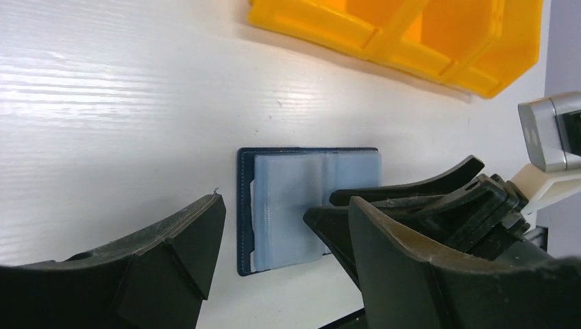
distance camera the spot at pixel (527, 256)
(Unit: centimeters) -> 17.0
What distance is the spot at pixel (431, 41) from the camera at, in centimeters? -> 34.0
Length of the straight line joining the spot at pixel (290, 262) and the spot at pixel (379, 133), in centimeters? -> 16.7
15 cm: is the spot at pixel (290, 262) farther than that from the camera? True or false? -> True
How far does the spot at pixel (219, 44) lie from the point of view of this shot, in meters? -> 0.217
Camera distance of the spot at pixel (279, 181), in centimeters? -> 24.9
